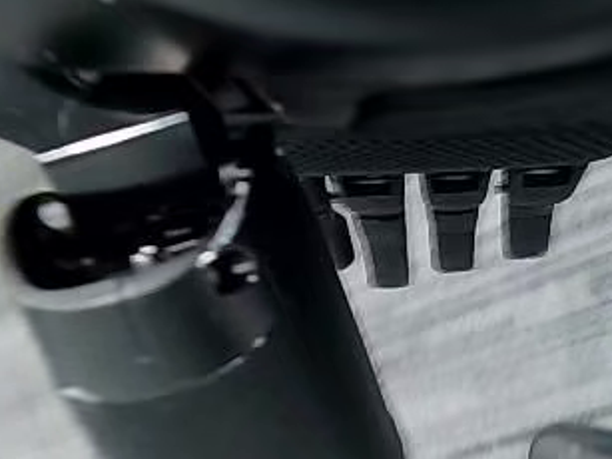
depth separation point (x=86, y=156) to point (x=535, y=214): 56 mm
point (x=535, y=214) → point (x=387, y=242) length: 33 mm
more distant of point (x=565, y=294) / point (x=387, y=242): Point (x=565, y=294)
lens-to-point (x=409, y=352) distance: 585 mm
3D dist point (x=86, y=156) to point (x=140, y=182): 6 mm
